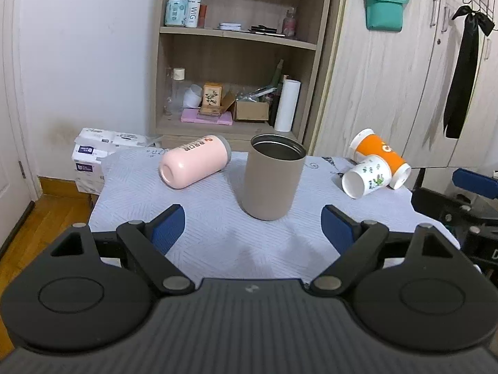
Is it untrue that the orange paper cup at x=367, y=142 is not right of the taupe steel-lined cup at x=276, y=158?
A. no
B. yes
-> B. yes
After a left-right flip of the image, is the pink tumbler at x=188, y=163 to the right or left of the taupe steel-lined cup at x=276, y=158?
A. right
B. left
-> A. right
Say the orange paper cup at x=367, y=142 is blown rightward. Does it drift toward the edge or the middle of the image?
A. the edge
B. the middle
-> A. the edge
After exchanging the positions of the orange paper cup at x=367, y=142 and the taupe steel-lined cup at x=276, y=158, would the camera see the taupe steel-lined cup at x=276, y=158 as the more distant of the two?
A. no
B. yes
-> B. yes
